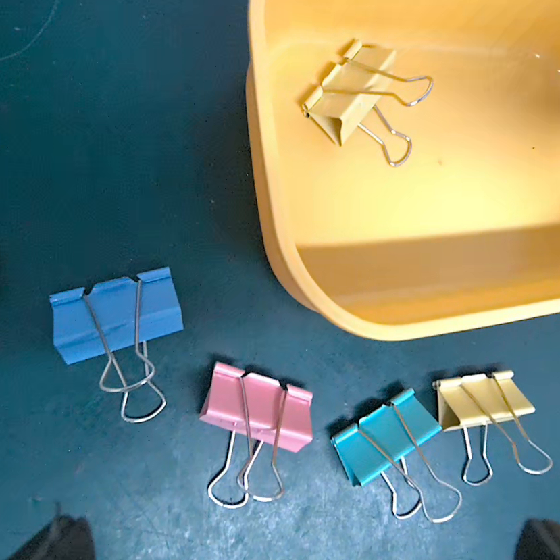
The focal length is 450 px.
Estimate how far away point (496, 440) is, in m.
0.268
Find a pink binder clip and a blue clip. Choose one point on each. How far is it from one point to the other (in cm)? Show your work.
Pink binder clip: at (260, 410), depth ~ 21.0 cm
Blue clip: at (111, 297), depth ~ 19.9 cm
Gap in the image plane ~ 8.1 cm
Depth gap = 21.0 - 19.9 = 1.1 cm
Total distance = sqrt(gap in the image plane**2 + depth gap**2) = sqrt(8.1**2 + 1.1**2) = 8.2 cm
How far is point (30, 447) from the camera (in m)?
0.191
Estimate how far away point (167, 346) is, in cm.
21.1
